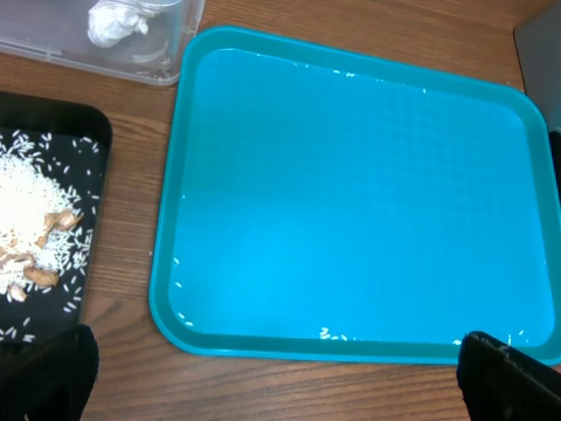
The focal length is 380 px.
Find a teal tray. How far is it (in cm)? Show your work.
Location: (360, 234)
Opposite edges: (361, 361), (376, 58)
Apparent size = √((376 − 361)² + (361 − 58)²) = 303 px
Physical size ≈ 30.3 cm
Depth = focal length × physical size ÷ apparent size = 380 × 30.3 ÷ 303 = 38.0 cm
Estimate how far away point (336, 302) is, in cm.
33.5
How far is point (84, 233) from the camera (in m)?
0.300
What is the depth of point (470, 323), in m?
0.362
